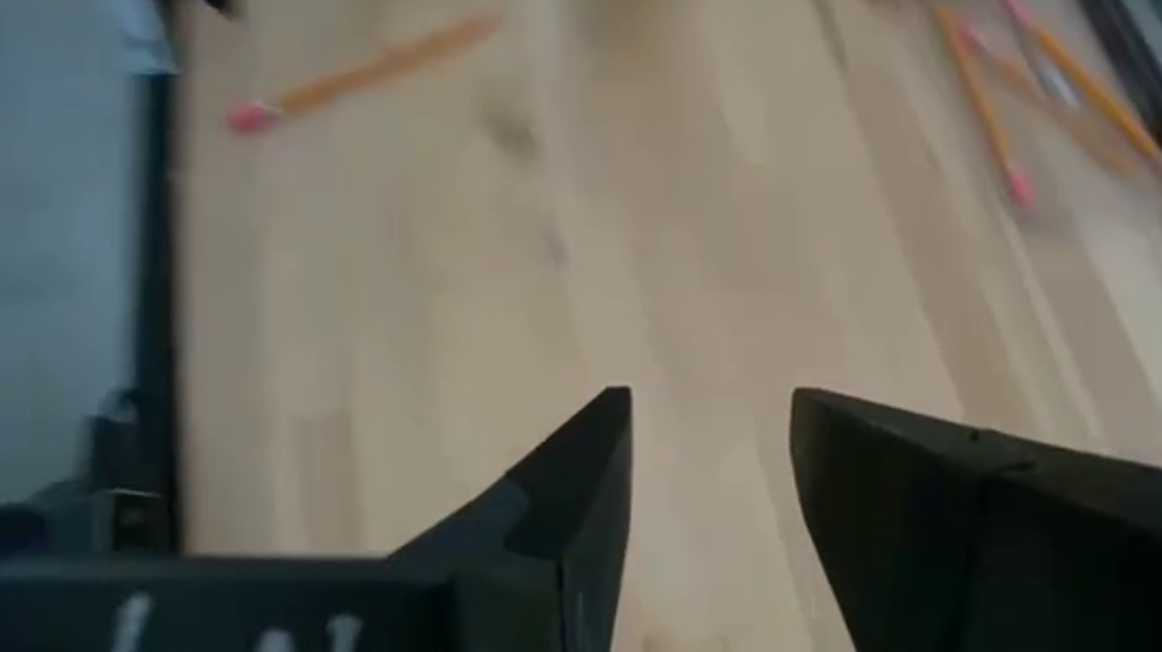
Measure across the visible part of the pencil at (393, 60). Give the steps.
Real span ≈ 20.3 cm
Edge pixels: (231, 125), (498, 20)
Apparent span = √((498 − 231)² + (125 − 20)²) = 287 px
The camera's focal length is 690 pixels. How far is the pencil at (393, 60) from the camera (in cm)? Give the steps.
Distance from the camera = focal length × real span / apparent span = 690 × 20.3 / 287 = 48.8 cm
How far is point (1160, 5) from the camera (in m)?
0.60
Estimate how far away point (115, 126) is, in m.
0.45
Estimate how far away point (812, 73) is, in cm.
53.7
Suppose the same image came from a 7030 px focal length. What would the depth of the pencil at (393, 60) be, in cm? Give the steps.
Distance from the camera = focal length × real span / apparent span = 7030 × 20.3 / 287 = 497.2 cm
